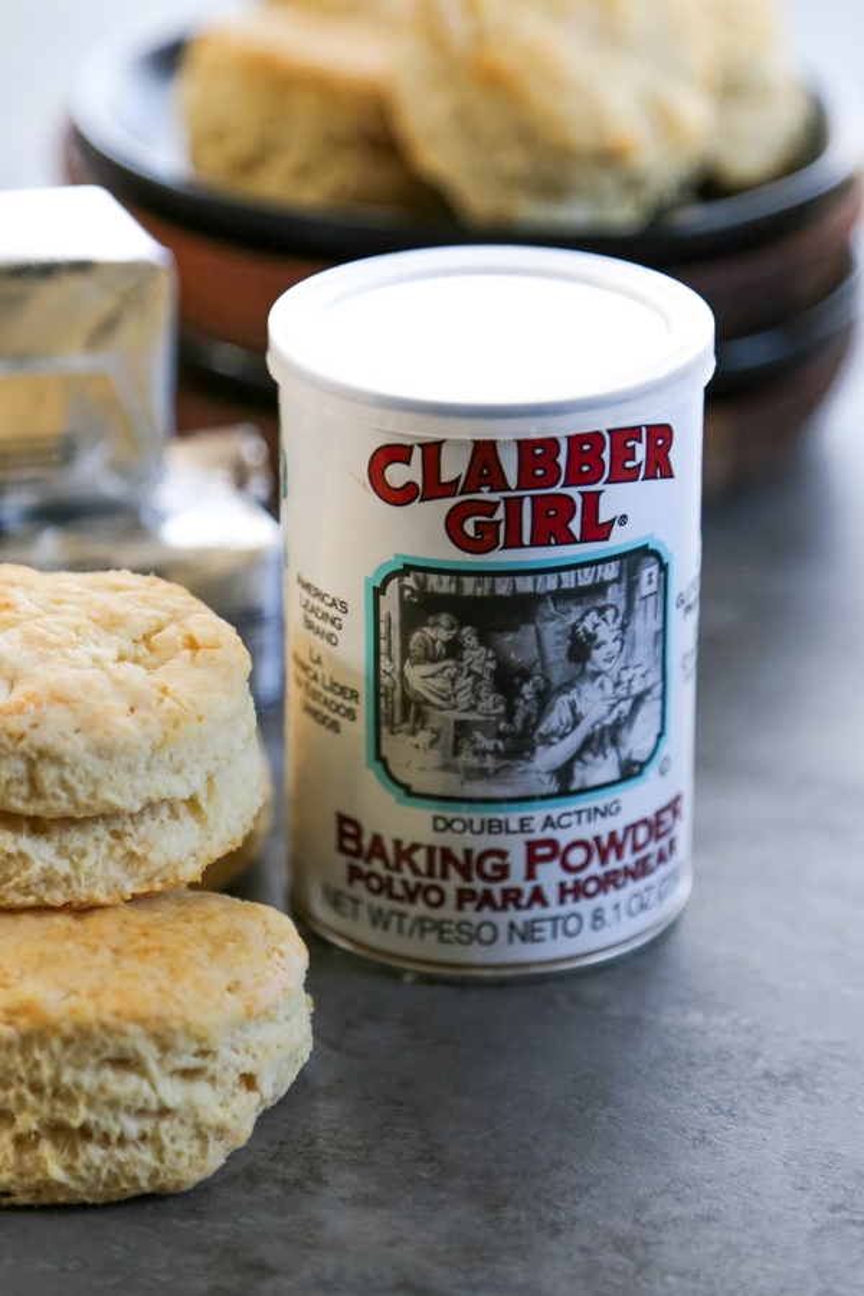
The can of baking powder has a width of 6.3 cm.
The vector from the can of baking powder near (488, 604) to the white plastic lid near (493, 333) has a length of 4.4 cm.
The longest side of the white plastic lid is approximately 6.8 cm.
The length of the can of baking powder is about 11.1 cm.
